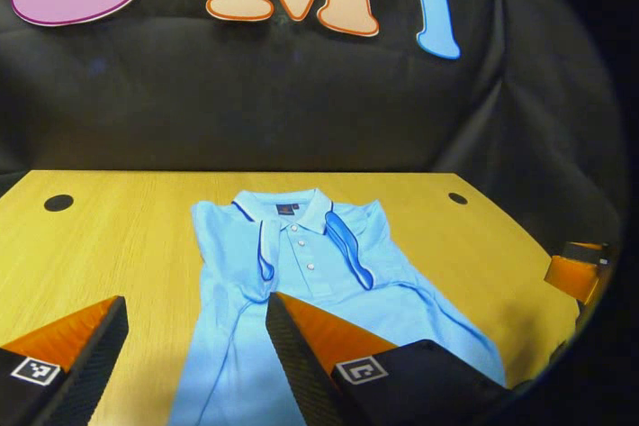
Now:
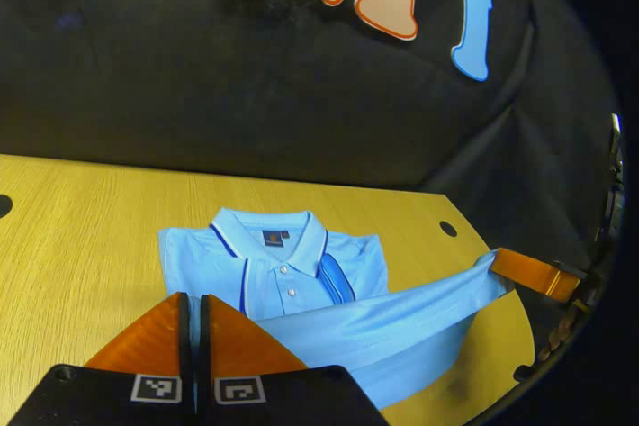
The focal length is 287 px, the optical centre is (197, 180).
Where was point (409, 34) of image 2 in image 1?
[372, 31]
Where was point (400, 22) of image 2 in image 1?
[361, 22]
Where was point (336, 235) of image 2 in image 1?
[341, 205]
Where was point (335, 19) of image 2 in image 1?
[305, 30]
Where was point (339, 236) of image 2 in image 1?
[345, 206]
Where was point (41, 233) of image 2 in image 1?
[98, 216]
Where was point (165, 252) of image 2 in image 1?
[195, 219]
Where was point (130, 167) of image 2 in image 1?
[167, 171]
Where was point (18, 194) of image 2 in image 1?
[77, 193]
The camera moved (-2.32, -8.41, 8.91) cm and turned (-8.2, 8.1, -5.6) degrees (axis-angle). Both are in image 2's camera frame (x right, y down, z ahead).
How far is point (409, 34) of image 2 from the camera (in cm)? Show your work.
Same point in image 1: (372, 31)
Lens distortion: too large to triangulate
Depth ~ 28.7 cm
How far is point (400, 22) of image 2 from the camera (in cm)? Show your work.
Same point in image 1: (361, 22)
Lens distortion: too large to triangulate
Depth ~ 27.7 cm
